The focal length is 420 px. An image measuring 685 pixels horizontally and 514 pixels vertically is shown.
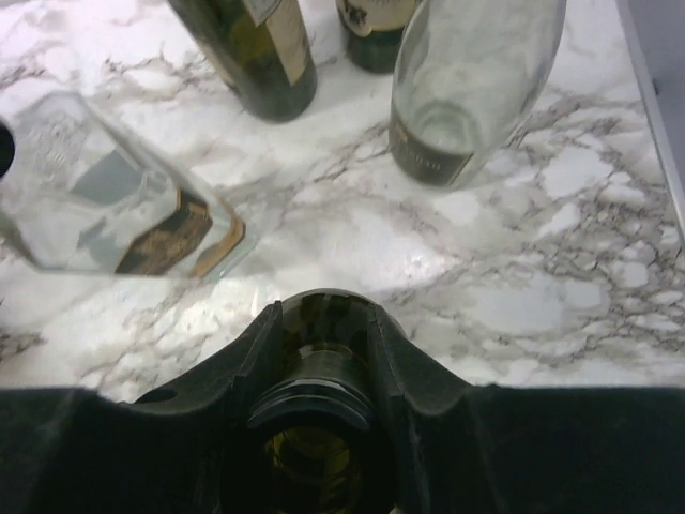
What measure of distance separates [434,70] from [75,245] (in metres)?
0.18

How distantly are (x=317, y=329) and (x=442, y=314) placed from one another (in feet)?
0.73

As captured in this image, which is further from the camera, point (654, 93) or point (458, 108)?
point (654, 93)

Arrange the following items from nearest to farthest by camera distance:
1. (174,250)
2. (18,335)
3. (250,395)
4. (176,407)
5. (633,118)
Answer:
(176,407), (250,395), (174,250), (633,118), (18,335)

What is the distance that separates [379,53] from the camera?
1.096ft

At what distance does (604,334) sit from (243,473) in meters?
0.34

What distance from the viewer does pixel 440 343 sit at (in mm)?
349

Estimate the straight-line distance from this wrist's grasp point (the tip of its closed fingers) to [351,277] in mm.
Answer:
210

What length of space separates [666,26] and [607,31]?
0.05 meters

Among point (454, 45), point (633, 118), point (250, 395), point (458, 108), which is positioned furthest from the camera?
point (633, 118)

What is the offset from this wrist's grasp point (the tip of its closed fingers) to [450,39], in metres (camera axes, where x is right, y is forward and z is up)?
(0.053, 0.037, 0.118)

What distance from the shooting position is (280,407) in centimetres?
9.5

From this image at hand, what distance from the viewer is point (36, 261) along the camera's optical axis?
17.9 centimetres

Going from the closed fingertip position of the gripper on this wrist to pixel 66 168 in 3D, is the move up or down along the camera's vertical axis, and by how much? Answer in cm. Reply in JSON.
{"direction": "up", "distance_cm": 5.5}

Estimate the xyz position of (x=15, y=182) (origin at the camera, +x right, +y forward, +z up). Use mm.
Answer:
(-119, 149, 28)

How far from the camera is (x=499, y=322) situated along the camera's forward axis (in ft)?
1.14

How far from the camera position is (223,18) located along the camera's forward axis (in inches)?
9.00

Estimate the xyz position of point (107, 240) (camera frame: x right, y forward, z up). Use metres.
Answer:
(-0.108, 0.189, 0.009)

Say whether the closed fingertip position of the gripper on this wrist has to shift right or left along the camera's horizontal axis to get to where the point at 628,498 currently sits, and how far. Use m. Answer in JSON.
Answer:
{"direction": "right", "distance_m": 0.025}

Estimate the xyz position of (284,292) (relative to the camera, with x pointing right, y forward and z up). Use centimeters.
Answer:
(-5.3, 36.2, -2.8)

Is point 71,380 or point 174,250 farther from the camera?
point 71,380

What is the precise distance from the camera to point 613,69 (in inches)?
14.03

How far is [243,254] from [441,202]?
0.17 meters

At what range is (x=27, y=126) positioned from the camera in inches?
6.22

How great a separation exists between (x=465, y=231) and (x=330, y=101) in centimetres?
16.5

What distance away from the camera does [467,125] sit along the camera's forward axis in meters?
0.23

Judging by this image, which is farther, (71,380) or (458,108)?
(71,380)
